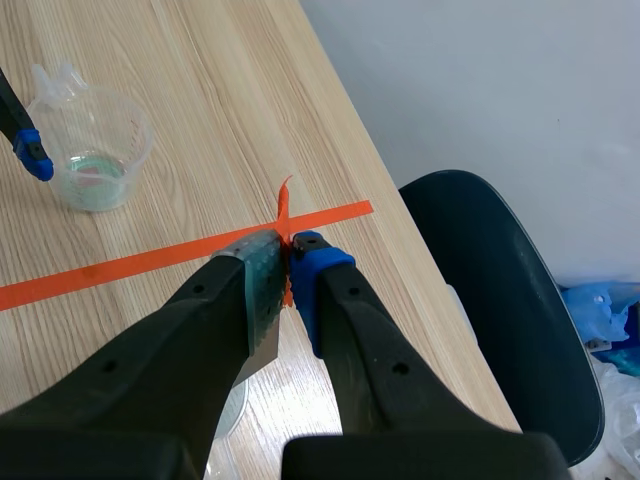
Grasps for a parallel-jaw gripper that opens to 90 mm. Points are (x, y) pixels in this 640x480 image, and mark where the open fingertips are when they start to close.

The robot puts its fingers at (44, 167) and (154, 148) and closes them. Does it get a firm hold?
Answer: Yes

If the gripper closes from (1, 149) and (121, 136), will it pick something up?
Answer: No

